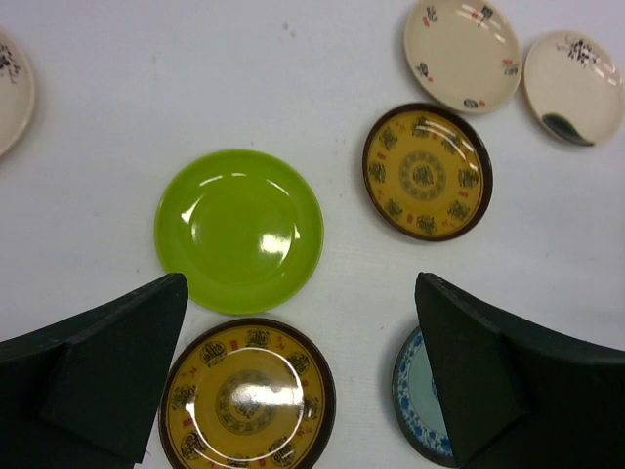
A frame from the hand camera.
1. Answer this for the image: the spot at pixel (339,167) closer to the camera than the spot at pixel (163,241)?
Nope.
2. For this image, is the camera closer to the spot at pixel (428,415) or not, when compared with the spot at pixel (426,289)?
Nope.
3. Depth estimate for the spot at pixel (433,127), please.
415 millimetres.
